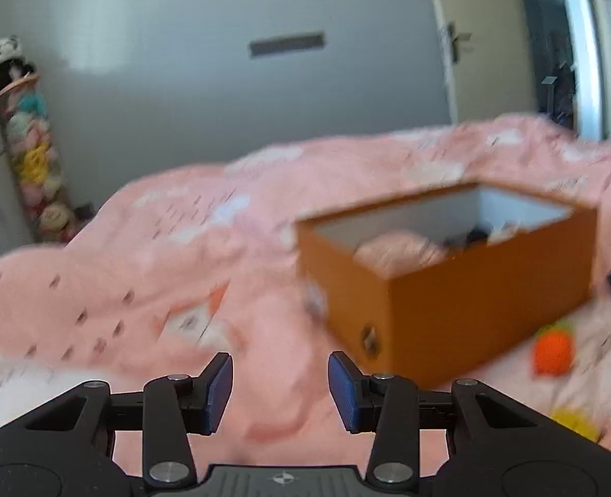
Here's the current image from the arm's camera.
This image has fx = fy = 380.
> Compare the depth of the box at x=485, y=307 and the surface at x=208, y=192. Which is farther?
Farther: the surface at x=208, y=192
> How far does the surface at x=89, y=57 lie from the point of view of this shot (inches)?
It's roughly 65.5 in from the lens.
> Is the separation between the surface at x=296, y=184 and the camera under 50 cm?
No
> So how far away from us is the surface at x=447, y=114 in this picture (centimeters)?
220.6 cm from the camera.
